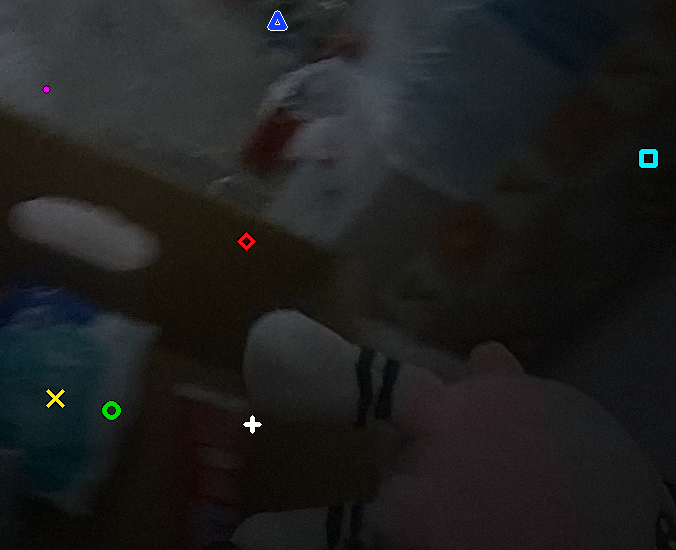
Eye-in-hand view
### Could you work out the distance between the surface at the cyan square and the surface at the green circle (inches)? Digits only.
24

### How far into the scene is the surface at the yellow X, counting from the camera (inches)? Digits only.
13

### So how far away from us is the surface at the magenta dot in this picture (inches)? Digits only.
53

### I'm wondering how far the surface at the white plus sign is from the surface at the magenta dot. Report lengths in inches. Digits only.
45

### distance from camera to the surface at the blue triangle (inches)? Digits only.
86

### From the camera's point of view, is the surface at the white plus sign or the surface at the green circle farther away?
surface at the white plus sign

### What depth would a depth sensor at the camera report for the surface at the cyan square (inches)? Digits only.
30

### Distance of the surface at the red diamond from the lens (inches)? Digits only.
16

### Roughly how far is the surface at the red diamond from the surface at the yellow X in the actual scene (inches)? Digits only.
5

